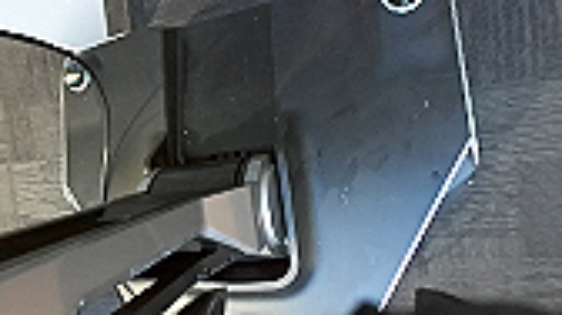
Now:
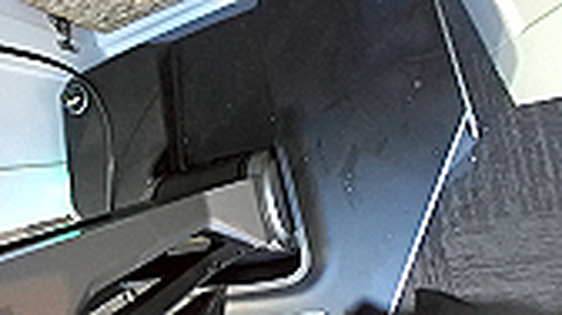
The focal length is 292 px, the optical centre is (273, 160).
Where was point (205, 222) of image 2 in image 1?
[200, 229]
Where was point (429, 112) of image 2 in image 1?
[434, 134]
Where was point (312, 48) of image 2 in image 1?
[324, 54]
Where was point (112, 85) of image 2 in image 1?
[114, 66]
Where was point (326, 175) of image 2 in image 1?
[323, 186]
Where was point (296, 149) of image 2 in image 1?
[296, 156]
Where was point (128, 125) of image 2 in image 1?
[128, 110]
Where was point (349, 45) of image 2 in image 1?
[361, 55]
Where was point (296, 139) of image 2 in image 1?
[297, 144]
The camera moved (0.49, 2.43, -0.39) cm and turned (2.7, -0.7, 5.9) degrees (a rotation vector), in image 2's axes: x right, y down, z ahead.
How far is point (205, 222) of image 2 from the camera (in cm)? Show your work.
Same point in image 1: (200, 229)
Lens distortion: small
Corrected for the turn = (200, 229) rotated by (-2.7, 0.7, -5.9) degrees = (211, 251)
Parallax in y = 251 − 222 = 29 px
Pixels from centre = 251 − 160 = 91 px
Depth = (focal length × move down − pixels from centre × move ahead) ÷ parallax = (292 × 2.43 − 91 × (-0.39)) ÷ 29 = (709.56 − (-35.49)) ÷ 29 = 745.05 ÷ 29 = 25.7 cm
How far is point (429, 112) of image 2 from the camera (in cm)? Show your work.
Same point in image 1: (434, 134)
Lens distortion: small
Corrected for the turn = (434, 134) rotated by (-2.7, 0.7, -5.9) degrees = (435, 131)
Parallax in y = 131 − 112 = 19 px
Pixels from centre = 131 − 160 = -29 px
Depth = (focal length × move down − pixels from centre × move ahead) ÷ parallax = (292 × 2.43 − (-29) × (-0.39)) ÷ 19 = (709.56 − 11.31) ÷ 19 = 698.25 ÷ 19 = 36.8 cm
